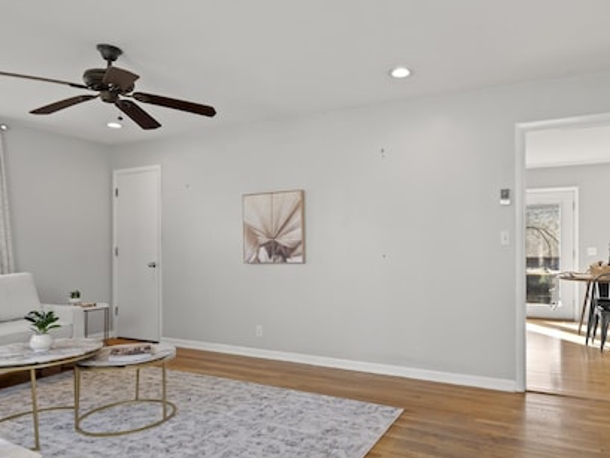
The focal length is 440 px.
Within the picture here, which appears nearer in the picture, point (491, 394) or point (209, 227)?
point (491, 394)

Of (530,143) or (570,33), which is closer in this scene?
(570,33)

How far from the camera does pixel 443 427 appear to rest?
8.98 feet

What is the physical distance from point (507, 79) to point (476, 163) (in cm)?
69

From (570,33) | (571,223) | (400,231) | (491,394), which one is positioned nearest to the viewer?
(570,33)

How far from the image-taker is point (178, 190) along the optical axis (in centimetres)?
543

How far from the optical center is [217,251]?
5132 mm

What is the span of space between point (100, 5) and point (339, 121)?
2.25 meters

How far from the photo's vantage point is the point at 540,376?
3.68 m

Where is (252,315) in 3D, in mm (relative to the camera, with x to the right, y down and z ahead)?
(-534, 934, 4830)

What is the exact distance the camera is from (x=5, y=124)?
4.98 metres

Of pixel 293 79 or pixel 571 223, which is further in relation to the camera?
pixel 571 223

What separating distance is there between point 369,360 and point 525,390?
1.38m

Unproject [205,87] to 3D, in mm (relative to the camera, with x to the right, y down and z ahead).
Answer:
(-805, -1174, 3819)

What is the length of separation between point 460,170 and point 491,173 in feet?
0.86

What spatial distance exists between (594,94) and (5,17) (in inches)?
153

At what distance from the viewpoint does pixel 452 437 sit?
2579mm

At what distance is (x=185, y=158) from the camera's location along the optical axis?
5.37 meters

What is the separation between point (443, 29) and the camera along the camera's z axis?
8.60 ft

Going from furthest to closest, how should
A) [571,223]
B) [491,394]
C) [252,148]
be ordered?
[571,223], [252,148], [491,394]

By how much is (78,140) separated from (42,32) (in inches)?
118

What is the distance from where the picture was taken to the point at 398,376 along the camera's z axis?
3856mm

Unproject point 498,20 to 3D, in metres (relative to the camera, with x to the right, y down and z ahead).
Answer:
(1.14, -1.22, 2.47)
